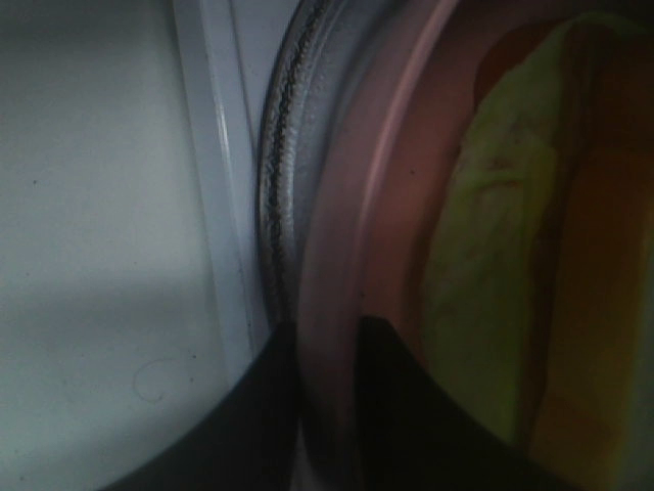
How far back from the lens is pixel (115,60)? 17.0 cm
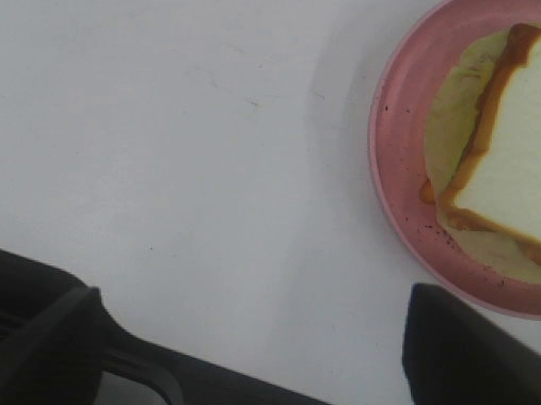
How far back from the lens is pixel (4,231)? 33.1 cm
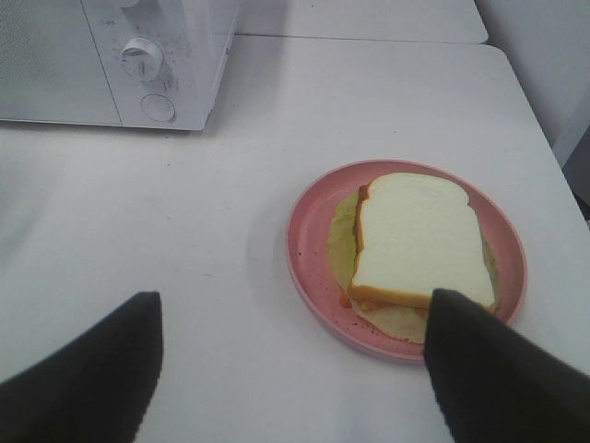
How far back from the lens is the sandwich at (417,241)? 37.8 cm
